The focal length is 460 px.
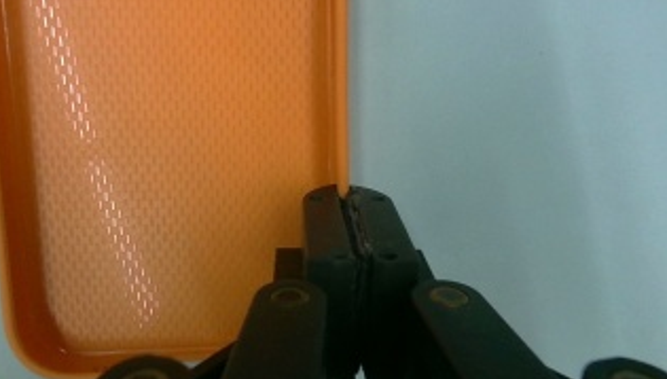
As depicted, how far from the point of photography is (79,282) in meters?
0.089

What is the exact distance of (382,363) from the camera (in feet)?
0.251

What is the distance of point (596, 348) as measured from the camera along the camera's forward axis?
132 mm

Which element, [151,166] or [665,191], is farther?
[665,191]

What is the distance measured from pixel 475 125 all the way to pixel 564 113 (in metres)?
0.025

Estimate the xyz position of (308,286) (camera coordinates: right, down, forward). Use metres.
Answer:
(-0.004, 0.015, 0.071)

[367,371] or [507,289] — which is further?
[507,289]

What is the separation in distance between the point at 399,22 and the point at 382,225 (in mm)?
58

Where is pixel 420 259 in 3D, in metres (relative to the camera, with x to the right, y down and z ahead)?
(0.015, 0.012, 0.080)

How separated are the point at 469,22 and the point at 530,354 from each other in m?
0.086

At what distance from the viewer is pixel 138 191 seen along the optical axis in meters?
0.089

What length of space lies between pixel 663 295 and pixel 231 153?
0.126m

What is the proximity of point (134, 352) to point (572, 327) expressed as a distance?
11.4cm

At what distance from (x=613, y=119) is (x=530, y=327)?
6.0 centimetres

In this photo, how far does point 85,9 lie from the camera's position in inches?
3.29

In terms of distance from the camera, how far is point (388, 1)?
0.113 m

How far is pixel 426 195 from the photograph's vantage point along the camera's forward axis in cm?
11.9

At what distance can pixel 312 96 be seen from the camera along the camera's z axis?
0.093m

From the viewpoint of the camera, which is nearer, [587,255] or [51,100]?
[51,100]

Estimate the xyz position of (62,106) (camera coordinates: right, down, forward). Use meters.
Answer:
(-0.052, -0.016, 0.085)

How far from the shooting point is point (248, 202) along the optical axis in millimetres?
93
